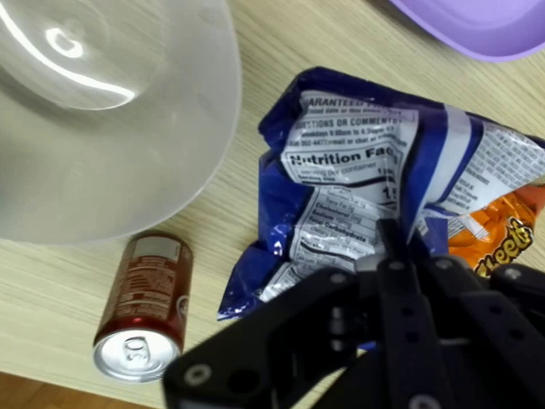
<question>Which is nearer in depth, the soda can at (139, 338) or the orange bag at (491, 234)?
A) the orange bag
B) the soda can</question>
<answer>B</answer>
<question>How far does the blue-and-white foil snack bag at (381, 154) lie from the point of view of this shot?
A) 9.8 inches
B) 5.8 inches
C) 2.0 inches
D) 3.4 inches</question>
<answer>B</answer>
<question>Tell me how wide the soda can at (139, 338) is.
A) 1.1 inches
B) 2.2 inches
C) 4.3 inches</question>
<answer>B</answer>
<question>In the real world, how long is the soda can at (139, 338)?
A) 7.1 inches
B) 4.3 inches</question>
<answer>B</answer>
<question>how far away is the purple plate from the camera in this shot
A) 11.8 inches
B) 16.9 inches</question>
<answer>A</answer>
